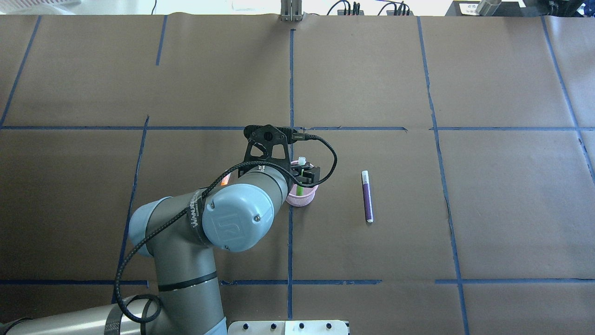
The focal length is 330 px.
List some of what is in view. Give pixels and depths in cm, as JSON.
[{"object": "aluminium frame post", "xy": [291, 10], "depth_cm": 99.2}, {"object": "small steel cup", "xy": [485, 8], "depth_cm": 107.5}, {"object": "white plastic basket", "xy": [9, 7], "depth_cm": 114.2}, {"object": "black box under cup", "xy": [507, 8], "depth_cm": 110.5}, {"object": "purple highlighter pen", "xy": [365, 174], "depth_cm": 85.2}]
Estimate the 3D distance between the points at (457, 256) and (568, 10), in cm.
102.2
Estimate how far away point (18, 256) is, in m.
0.764
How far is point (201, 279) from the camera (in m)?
0.422
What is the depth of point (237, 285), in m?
0.757
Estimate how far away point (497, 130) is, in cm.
89.9
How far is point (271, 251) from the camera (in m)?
0.782
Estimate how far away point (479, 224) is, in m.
0.808
